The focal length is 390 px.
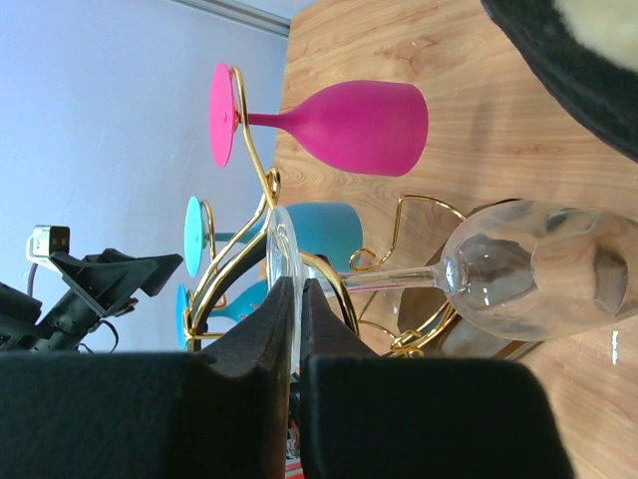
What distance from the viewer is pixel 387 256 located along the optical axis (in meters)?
0.517

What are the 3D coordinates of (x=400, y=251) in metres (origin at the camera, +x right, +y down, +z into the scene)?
(0.112, 0.020, 0.515)

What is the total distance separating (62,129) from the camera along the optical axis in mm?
740

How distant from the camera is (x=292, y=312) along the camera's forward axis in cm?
10.6

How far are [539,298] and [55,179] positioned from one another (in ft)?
2.810

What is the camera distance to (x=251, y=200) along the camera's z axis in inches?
37.71

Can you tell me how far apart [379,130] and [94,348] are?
0.833 meters

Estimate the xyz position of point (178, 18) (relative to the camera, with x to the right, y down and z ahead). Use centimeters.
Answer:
(-28.3, -45.0, 79.2)

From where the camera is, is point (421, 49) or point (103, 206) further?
point (103, 206)

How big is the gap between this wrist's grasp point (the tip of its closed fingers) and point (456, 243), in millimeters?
85

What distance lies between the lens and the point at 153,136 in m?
0.819

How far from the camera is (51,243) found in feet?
1.643

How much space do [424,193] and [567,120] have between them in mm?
176

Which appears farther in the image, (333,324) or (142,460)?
(333,324)

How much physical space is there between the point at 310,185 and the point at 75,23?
0.530m

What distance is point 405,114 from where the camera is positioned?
31.3 centimetres

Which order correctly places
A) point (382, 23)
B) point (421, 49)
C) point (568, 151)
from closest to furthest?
point (568, 151)
point (421, 49)
point (382, 23)

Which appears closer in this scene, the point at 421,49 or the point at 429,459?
the point at 429,459

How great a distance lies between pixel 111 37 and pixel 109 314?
571 millimetres

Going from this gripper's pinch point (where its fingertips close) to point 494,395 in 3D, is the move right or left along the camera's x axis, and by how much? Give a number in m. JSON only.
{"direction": "right", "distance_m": 0.021}

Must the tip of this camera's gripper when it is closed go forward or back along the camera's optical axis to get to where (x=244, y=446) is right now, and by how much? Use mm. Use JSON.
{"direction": "back", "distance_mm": 94}

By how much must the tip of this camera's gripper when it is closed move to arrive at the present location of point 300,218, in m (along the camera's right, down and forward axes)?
(-0.009, -0.039, 0.245)

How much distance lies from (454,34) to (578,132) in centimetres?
20.1

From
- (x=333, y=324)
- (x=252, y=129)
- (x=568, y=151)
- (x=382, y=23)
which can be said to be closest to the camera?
(x=333, y=324)

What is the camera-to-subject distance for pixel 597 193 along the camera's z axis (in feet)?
1.029

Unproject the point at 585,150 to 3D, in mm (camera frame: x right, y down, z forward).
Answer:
(227, -73, 323)

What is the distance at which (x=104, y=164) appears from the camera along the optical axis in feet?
2.584
